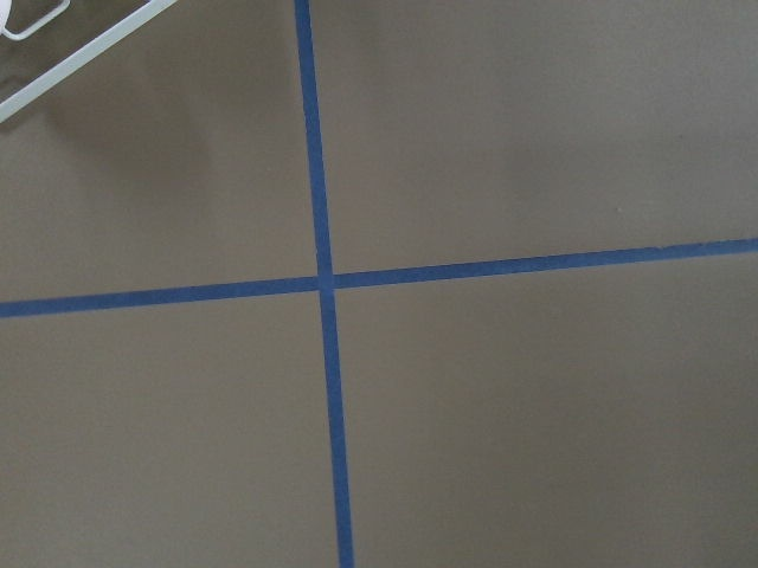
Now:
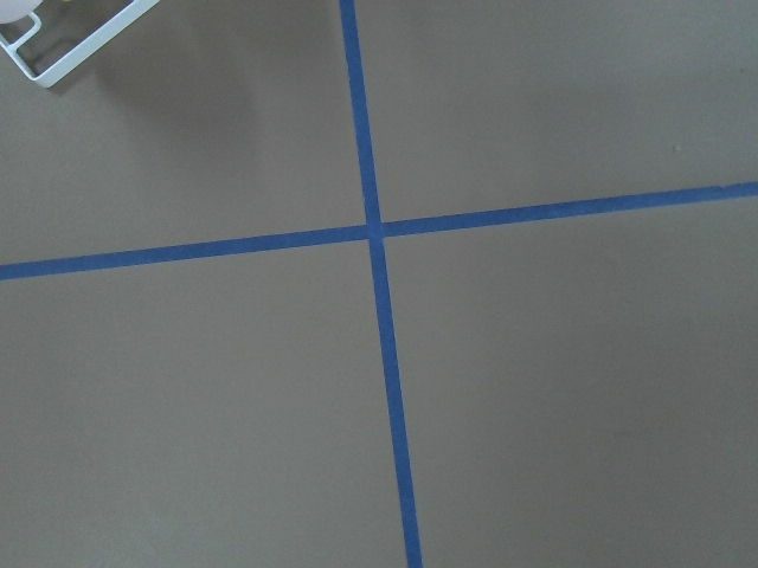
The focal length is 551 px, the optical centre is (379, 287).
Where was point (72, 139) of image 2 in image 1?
[17, 179]
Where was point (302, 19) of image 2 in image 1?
[259, 70]
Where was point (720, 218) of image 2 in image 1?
[657, 278]
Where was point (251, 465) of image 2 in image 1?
[192, 519]
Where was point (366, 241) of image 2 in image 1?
[317, 293]
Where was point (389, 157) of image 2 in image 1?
[341, 210]
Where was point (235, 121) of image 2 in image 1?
[187, 168]
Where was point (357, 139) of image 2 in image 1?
[310, 190]
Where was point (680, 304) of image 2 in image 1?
[619, 360]
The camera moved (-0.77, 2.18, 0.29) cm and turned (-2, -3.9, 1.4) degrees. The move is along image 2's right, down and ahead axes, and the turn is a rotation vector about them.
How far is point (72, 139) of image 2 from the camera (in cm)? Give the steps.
In image 1: (17, 179)
Lens distortion: small
With the camera's turn undone = (17, 179) rotated by (2, 3.9, -1.4) degrees = (64, 172)
Disparity in y = 172 - 139 = 33 px
Pixels from centre = 172 - 287 = -115 px
Depth = (focal length * move down - pixels from centre * move ahead) / disparity = (551 * 2.18 - (-115) * 0.29) / 33 = (1201.18 - (-33.35)) / 33 = 1234.53 / 33 = 37.4 cm
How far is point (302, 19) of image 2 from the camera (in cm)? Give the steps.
In image 1: (259, 70)
Lens distortion: small
With the camera's turn undone = (259, 70) rotated by (2, 3.9, -1.4) degrees = (291, 53)
Disparity in y = 53 - 19 = 34 px
Pixels from centre = 53 - 287 = -234 px
Depth = (focal length * move down - pixels from centre * move ahead) / disparity = (551 * 2.18 - (-234) * 0.29) / 34 = (1201.18 - (-67.86)) / 34 = 1269.04 / 34 = 37.3 cm
